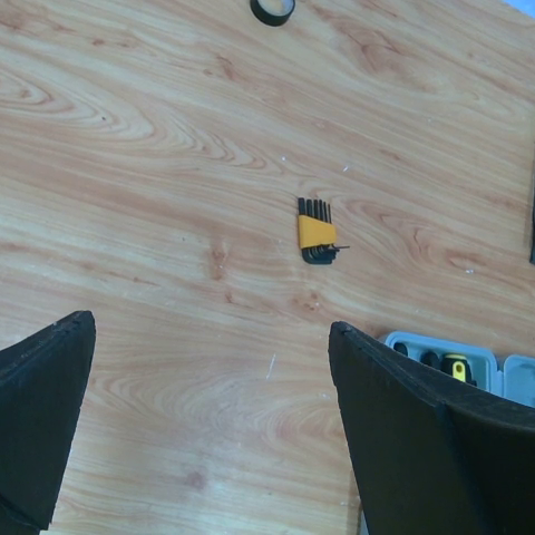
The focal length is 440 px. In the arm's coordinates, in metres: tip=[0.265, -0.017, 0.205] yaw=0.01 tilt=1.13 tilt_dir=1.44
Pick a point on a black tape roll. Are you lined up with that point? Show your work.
Black tape roll: at (273, 19)
Going straight down, the gripper lands at: (141, 351)
Gap right in the picture ≈ 0.103 m
Gap up in the picture ≈ 0.314 m
Picture right, in the arm's axes = (cos(yaw), sin(yaw)) = (cos(0.01), sin(0.01)) = (1.000, 0.010)
Picture up, in the arm's axes = (-sin(yaw), cos(yaw)) = (-0.010, 1.000)
Move = gap right × picture right + gap up × picture up = 0.103 × (1.000, 0.010) + 0.314 × (-0.010, 1.000) = (0.100, 0.315) m
New position = tip + move = (0.265, -0.017) + (0.100, 0.315) = (0.365, 0.298) m
Length of the move = √(0.100² + 0.315²) = 0.330 m
Lined up (within 0.02 m)? 0.330 ≥ 0.02, so no
